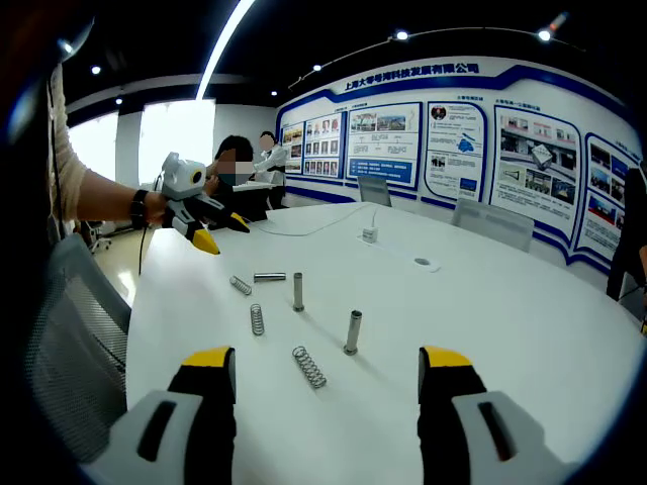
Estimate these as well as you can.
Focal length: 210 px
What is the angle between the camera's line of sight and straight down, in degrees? 70
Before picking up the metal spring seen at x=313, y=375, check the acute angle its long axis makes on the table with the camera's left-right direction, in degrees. 60
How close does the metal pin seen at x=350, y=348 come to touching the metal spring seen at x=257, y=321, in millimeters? 103
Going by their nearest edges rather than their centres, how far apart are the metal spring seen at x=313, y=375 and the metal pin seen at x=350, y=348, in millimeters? 41
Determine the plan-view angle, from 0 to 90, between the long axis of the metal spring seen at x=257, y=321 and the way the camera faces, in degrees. 21
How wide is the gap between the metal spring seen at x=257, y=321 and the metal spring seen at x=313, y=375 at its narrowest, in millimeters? 49
